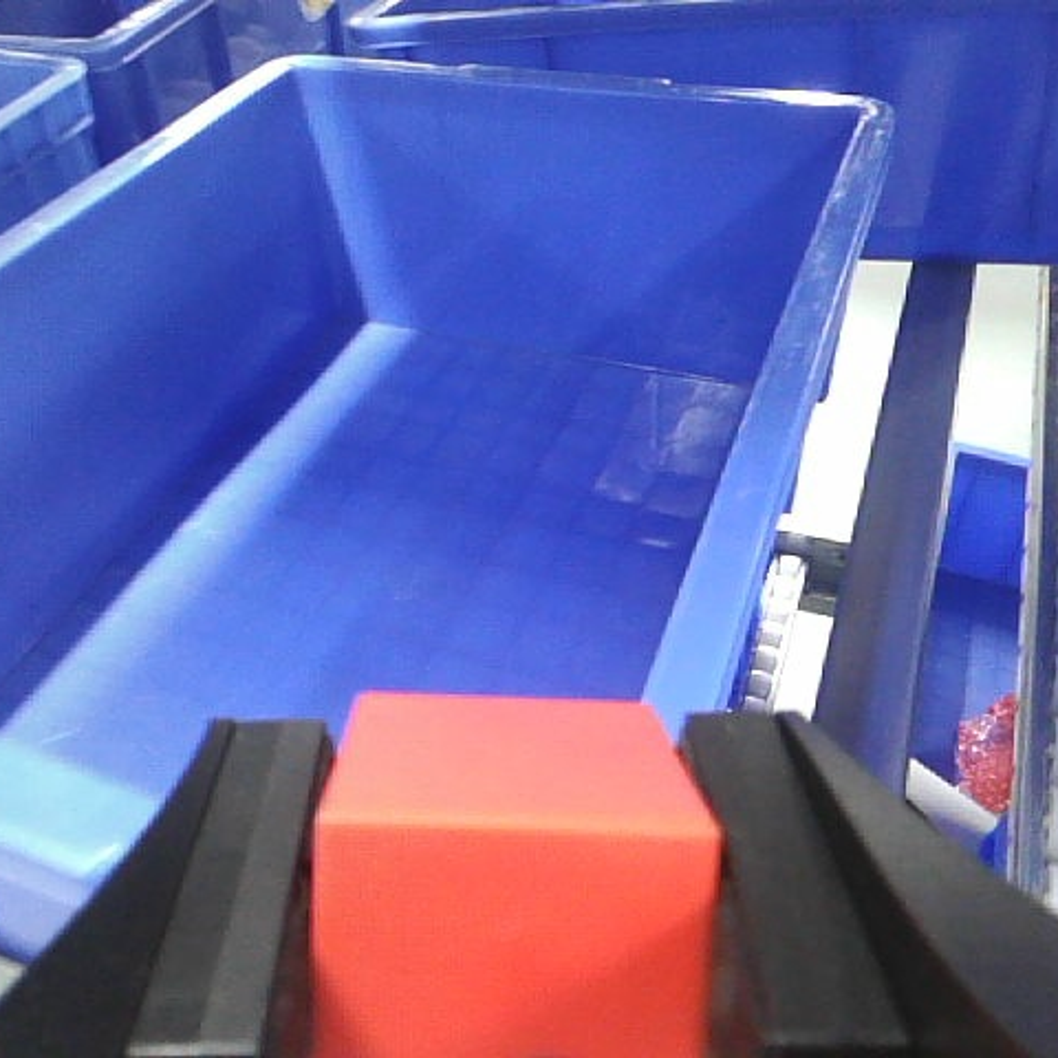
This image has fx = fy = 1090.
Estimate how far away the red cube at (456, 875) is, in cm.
9.2
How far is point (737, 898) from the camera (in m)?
0.087
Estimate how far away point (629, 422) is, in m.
0.622
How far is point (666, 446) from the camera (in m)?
0.603
